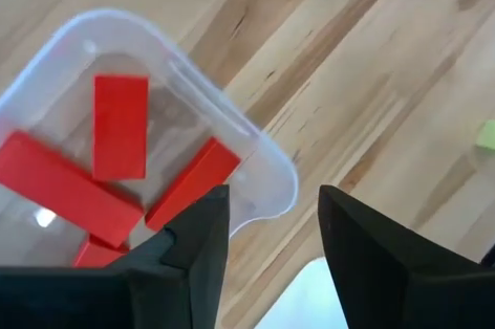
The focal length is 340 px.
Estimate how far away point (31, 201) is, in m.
0.212
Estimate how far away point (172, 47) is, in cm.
22.0
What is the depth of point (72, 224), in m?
0.223
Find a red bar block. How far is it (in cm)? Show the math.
Location: (26, 166)
Endpoints: (52, 209), (78, 166)
Apparent span = √((78 − 52)² + (209 − 166)²) = 50 px
Physical span ≈ 2.9 cm
Depth = focal length × physical span ÷ apparent span = 340 × 2.9 ÷ 50 = 19.7 cm
